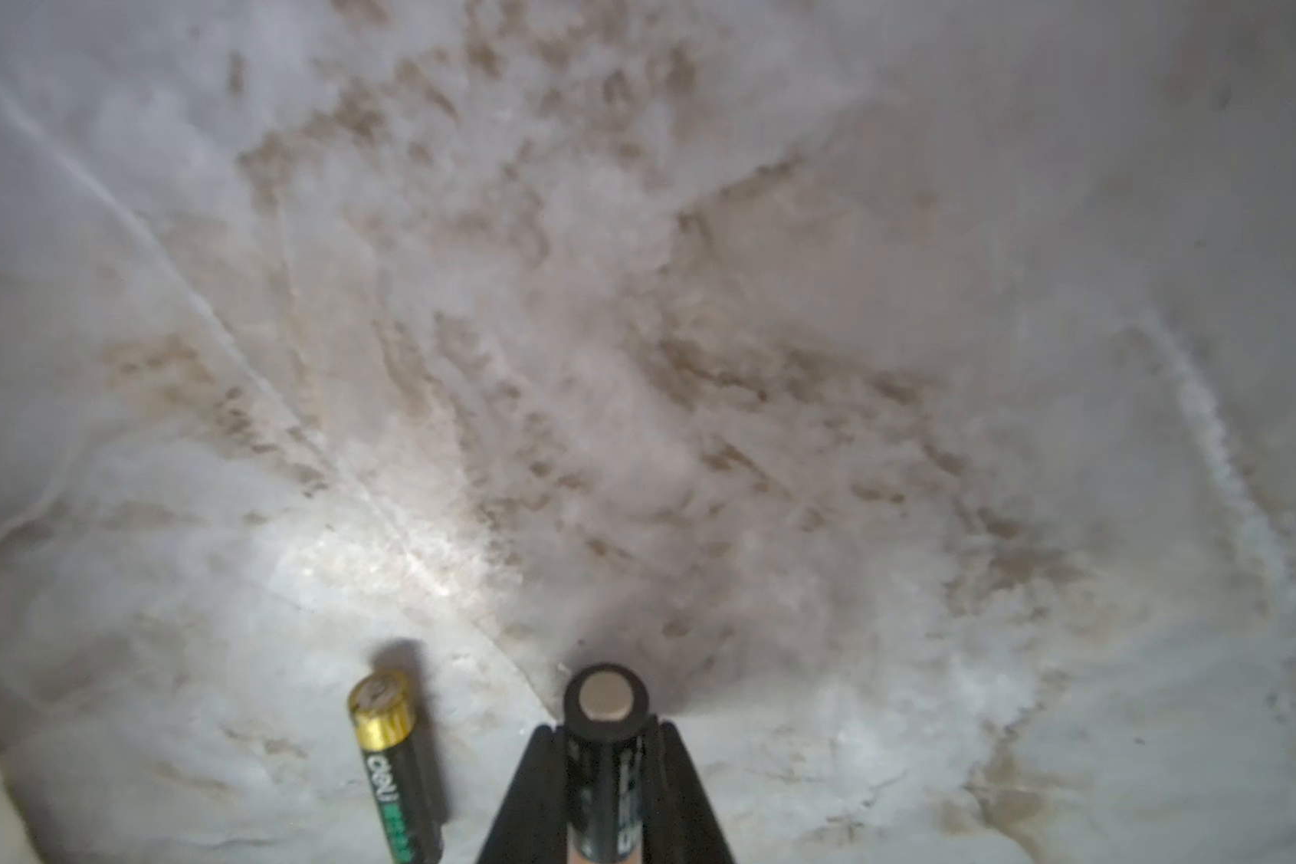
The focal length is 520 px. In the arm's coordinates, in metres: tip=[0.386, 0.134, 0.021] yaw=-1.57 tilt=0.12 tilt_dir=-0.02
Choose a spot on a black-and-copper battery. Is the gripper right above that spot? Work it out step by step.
Black-and-copper battery: pixel (602, 797)
Spot straight below the gripper: (610, 751)
Gap right in the picture: about -0.002 m
Gap up in the picture: about 0.003 m
Picture right, in the arm's axes = (cos(yaw), sin(yaw)) = (cos(-1.57), sin(-1.57)) = (0.001, -1.000)
Picture up, in the arm's axes = (-sin(yaw), cos(yaw)) = (1.000, 0.001)
Move = gap right * picture right + gap up * picture up = -0.002 * (0.001, -1.000) + 0.003 * (1.000, 0.001) = (0.003, 0.002) m
New position = tip + move = (0.386, 0.134) + (0.003, 0.002) = (0.389, 0.136) m
Distance to move = sqrt(0.003^2 + 0.002^2) = 0.004 m
Lined up (within 0.02 m)? 0.004 < 0.02, so yes
